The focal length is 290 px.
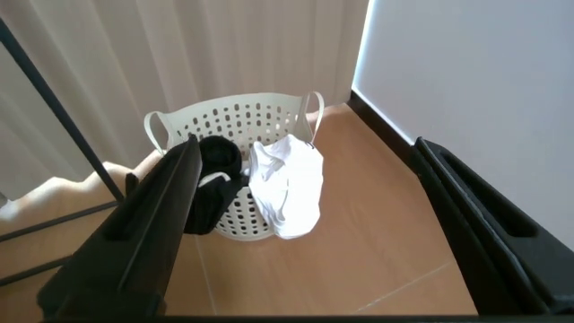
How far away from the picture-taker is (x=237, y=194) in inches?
26.93

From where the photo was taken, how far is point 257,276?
2.820 ft

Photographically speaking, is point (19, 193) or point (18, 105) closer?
point (18, 105)

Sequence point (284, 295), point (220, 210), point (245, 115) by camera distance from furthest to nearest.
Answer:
point (245, 115) > point (284, 295) > point (220, 210)

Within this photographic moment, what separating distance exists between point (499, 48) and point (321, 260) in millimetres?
741

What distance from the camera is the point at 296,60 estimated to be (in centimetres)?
112.9

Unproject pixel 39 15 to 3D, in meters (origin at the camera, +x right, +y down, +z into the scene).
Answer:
(-0.594, -0.351, 0.705)

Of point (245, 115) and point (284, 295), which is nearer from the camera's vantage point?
point (284, 295)

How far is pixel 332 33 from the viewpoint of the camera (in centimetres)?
111.7

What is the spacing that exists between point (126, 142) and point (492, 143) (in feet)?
3.865

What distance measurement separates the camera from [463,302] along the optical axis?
81.4cm

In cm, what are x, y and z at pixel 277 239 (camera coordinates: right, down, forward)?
(-2.1, 25.2, 94.0)

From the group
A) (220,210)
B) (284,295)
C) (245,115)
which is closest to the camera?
(220,210)

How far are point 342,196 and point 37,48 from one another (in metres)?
1.007

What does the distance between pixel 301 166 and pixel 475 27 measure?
0.593 metres

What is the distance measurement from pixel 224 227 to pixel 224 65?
0.549m

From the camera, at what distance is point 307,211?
673 mm

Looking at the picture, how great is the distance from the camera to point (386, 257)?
2.963ft

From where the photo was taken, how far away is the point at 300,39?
1071mm

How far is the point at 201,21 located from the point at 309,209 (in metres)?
0.650

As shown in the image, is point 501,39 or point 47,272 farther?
point 47,272

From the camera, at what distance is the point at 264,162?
2.373 ft

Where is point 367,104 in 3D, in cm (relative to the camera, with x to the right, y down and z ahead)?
(36.6, -24.8, 129.0)
